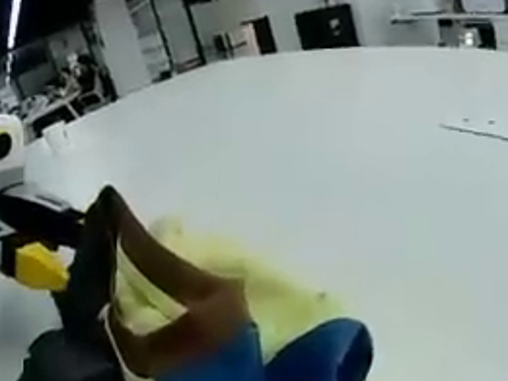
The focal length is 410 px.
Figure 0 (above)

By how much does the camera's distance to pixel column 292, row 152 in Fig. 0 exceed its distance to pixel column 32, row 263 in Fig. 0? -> 279 millimeters
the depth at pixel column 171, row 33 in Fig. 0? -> 6138 millimeters
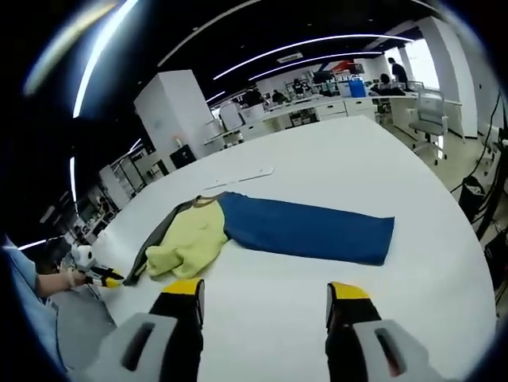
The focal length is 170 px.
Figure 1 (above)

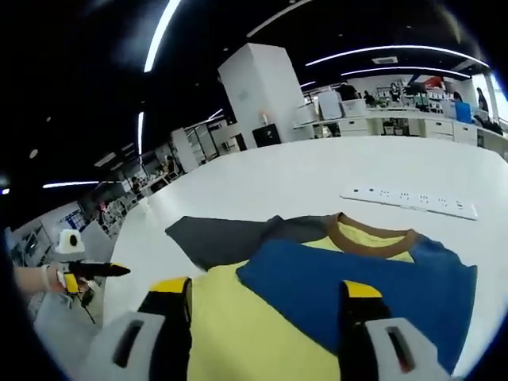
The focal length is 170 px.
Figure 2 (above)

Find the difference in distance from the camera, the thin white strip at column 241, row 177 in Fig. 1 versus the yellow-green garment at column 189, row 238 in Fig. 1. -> 217 millimeters
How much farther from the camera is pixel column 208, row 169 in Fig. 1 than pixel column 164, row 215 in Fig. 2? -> 347 millimeters
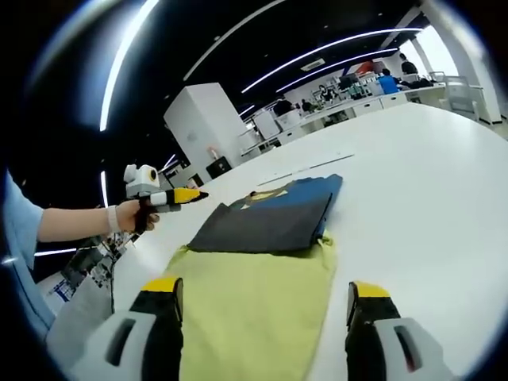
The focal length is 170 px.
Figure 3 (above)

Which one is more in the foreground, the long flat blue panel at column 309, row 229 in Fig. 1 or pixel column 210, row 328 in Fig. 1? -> pixel column 210, row 328 in Fig. 1
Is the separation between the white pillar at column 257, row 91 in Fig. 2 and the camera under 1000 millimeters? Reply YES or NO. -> NO
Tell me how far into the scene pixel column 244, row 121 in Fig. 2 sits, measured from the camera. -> 2831 millimeters
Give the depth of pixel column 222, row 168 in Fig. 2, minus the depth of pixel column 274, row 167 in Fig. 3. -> 394 millimeters
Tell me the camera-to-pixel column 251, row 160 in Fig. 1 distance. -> 728 millimeters
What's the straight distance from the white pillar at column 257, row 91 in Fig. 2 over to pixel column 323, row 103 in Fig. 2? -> 1112 millimeters
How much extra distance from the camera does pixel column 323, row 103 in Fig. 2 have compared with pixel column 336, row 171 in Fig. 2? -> 1397 millimeters
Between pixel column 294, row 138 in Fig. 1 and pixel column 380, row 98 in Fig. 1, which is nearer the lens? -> pixel column 294, row 138 in Fig. 1
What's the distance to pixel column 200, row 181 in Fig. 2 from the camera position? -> 876 millimeters
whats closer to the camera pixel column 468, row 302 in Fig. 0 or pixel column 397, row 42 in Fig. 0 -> pixel column 468, row 302 in Fig. 0
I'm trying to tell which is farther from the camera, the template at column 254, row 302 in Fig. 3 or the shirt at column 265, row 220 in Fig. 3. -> the shirt
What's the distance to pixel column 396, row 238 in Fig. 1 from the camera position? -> 192 millimeters
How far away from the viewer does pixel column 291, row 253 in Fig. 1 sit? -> 262 millimeters
